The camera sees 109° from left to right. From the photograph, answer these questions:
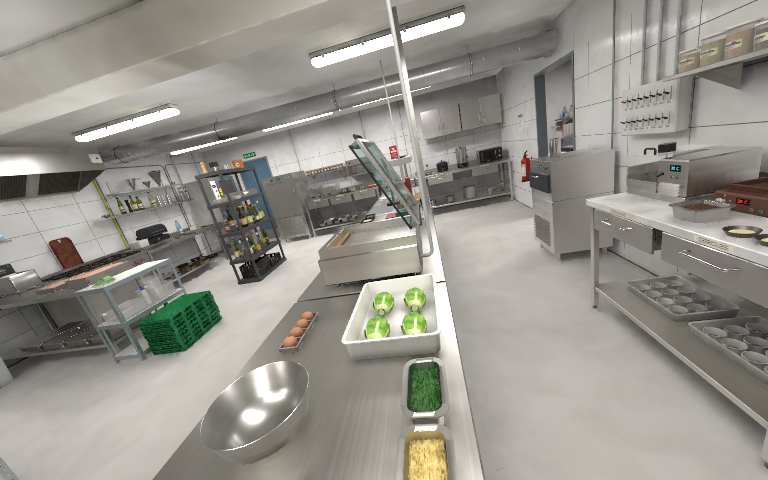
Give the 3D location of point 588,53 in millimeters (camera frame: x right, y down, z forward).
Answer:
(2048, -1868, 2783)

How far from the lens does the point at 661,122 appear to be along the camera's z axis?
77.86 inches

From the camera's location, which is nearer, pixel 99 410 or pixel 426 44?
pixel 99 410

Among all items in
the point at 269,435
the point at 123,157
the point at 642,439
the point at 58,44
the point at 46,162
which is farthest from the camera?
the point at 123,157

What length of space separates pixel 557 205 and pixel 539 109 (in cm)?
216.3

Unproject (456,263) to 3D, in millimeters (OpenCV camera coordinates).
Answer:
(924, 300, 3542)

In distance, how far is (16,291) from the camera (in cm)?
331.8

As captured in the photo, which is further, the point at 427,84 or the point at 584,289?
the point at 427,84

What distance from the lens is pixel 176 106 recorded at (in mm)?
3248

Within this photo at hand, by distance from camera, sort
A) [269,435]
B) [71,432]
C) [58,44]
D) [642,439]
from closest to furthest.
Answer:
[269,435]
[642,439]
[58,44]
[71,432]

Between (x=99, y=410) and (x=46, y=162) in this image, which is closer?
(x=99, y=410)

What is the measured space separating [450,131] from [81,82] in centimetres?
551.3

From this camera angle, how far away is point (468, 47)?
11.912ft

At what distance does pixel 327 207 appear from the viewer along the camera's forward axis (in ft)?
23.484

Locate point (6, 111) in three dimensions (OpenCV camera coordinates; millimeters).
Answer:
(-2510, -854, 1848)

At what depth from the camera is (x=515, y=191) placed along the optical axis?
582.9 centimetres

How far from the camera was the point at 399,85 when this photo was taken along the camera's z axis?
3.614 meters

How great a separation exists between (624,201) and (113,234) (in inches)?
274.98

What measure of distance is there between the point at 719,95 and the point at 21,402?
6110 mm

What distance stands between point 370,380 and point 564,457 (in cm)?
116.0

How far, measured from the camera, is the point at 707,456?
1.172 metres

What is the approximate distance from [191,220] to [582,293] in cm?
748.6

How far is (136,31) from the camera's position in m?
1.587
